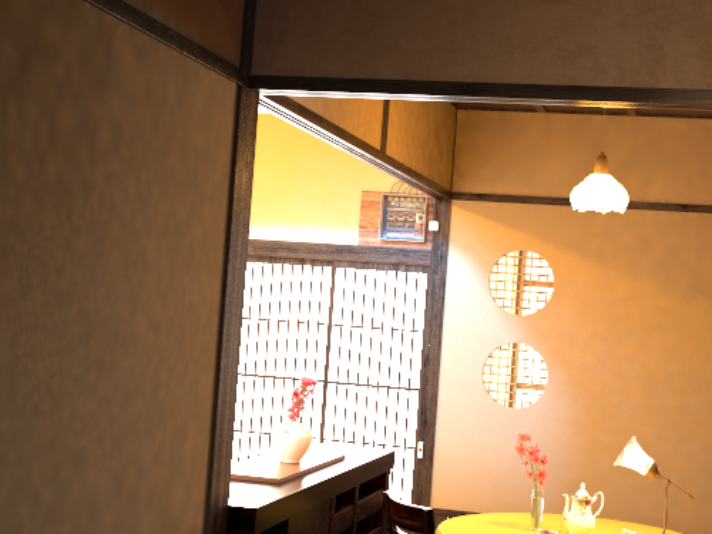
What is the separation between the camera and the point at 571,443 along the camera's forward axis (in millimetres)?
7931

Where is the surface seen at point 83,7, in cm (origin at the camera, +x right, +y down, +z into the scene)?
(-70, -66, 328)

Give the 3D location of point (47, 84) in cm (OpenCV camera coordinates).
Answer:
(-75, -44, 313)

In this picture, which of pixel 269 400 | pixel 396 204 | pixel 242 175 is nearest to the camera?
pixel 242 175

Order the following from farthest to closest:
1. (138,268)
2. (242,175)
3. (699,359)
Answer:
(699,359) → (242,175) → (138,268)

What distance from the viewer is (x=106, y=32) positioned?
341 cm

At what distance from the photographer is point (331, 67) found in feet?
14.4

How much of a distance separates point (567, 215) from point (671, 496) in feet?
6.15

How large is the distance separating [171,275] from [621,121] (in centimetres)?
471

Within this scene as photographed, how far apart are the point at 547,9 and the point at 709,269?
399 centimetres

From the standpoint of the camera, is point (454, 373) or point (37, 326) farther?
point (454, 373)

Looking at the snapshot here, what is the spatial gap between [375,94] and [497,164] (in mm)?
3881

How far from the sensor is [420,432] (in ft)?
26.8

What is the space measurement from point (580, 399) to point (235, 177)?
4169 mm

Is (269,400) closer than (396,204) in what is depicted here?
No

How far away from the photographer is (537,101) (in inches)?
167

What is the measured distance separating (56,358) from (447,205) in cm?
517

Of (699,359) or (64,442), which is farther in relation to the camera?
(699,359)

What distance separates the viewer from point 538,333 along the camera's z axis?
8021mm

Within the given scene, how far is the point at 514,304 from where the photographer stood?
12.2 meters

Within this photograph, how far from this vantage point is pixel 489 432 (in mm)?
8074

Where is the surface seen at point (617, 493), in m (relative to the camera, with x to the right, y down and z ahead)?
(1.64, 1.42, 7.85)

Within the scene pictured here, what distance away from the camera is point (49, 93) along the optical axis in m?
3.14
